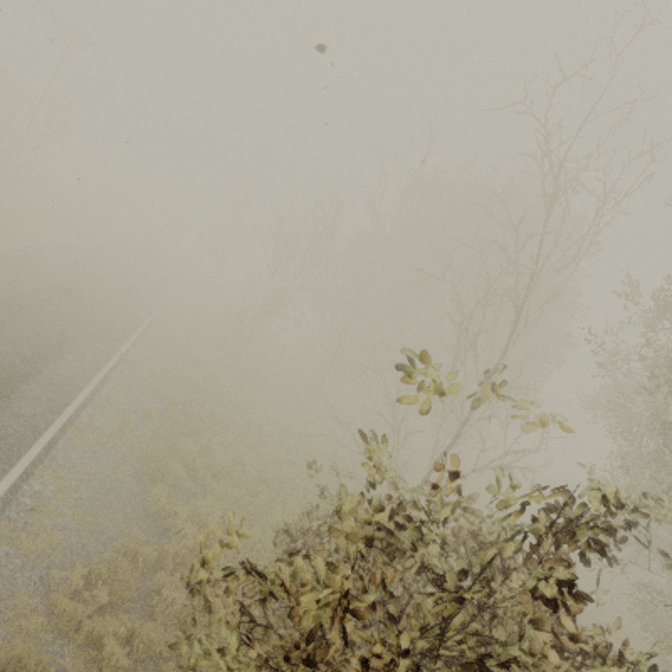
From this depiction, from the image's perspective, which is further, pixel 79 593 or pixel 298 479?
pixel 298 479

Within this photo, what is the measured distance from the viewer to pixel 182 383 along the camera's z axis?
64.0 feet

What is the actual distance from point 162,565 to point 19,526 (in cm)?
261

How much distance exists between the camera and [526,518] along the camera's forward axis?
96.8 ft

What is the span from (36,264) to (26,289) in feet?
15.5

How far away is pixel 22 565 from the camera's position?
7.79 m

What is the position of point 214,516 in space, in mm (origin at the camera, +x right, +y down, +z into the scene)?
(-2704, 3907, 11656)

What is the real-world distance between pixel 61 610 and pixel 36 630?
15.4 inches

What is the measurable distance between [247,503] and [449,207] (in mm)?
24125

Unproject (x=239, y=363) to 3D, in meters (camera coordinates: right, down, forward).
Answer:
(-4.86, 1.32, 26.14)

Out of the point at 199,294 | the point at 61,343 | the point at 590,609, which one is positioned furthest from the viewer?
the point at 199,294

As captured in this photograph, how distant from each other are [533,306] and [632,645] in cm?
1527

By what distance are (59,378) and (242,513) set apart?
6.06 metres

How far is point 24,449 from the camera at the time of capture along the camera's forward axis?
33.1 ft

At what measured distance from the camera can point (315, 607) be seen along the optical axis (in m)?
3.20

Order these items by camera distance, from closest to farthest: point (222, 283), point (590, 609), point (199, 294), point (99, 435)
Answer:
point (99, 435)
point (590, 609)
point (199, 294)
point (222, 283)

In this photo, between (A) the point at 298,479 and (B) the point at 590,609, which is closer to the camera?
(A) the point at 298,479

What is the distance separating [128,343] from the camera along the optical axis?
19.8 metres

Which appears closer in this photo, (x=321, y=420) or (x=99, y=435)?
(x=99, y=435)
